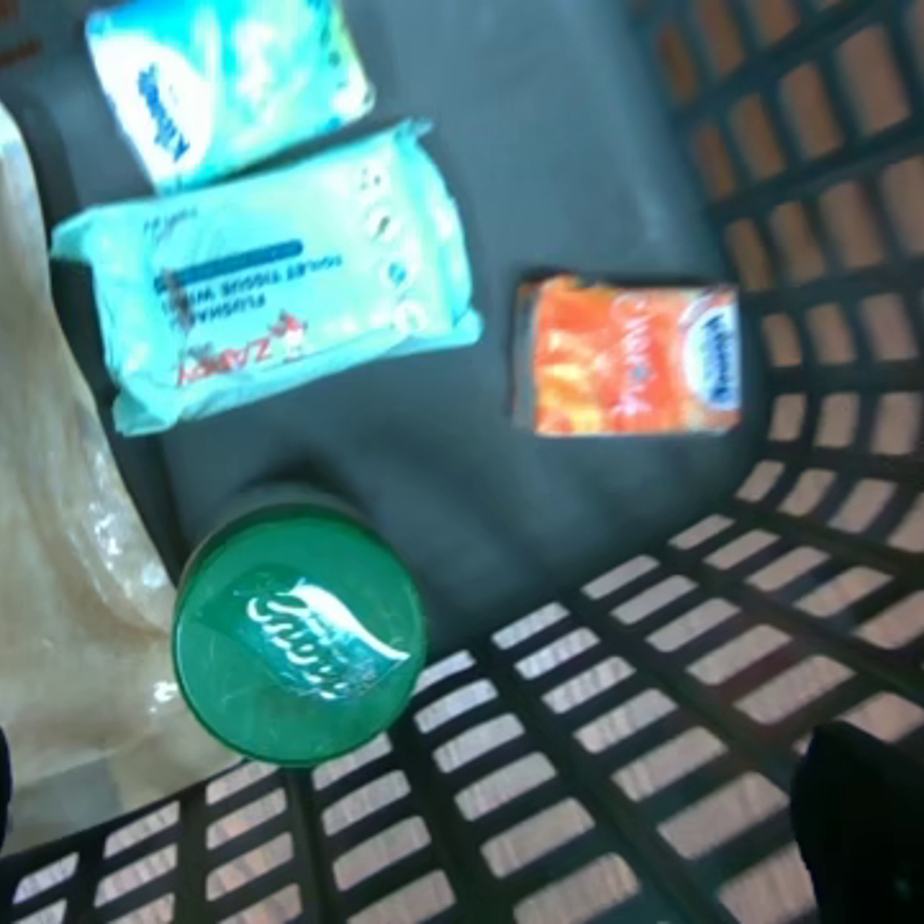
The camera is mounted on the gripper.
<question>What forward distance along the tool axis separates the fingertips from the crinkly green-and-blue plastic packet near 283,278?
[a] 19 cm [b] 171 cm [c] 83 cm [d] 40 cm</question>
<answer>[a] 19 cm</answer>
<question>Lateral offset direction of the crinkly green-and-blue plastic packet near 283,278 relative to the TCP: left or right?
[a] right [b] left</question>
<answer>[b] left</answer>
